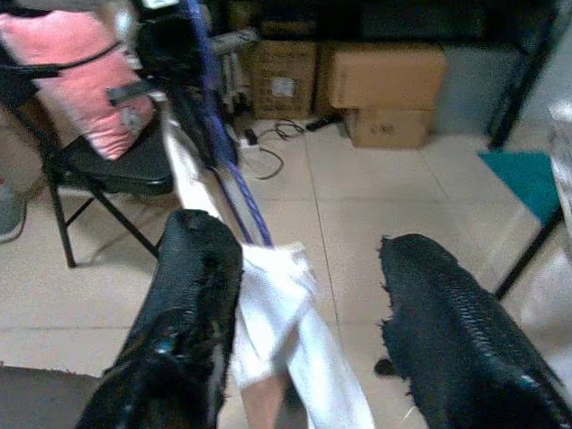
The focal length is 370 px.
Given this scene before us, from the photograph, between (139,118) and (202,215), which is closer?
(202,215)

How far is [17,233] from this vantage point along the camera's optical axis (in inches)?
50.74

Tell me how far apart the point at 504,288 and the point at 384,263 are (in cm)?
77.0

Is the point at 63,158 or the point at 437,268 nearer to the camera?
the point at 437,268

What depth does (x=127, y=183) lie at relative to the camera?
89.9 centimetres

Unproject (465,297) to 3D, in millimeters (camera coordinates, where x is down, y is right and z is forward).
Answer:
(16, 34, 67)

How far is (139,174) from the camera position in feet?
2.937

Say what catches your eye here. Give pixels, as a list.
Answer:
- cloth [286, 331]

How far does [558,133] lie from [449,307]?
517 mm

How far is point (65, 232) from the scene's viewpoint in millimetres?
1085

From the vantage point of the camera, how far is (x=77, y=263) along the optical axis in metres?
1.167

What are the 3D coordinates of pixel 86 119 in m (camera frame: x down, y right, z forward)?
(-0.238, -0.500, 0.893)

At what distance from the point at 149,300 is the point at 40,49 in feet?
3.334

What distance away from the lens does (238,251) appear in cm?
8.8

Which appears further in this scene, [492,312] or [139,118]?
[139,118]

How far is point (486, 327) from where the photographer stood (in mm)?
62

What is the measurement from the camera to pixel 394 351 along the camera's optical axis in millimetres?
83

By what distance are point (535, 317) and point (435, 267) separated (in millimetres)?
495
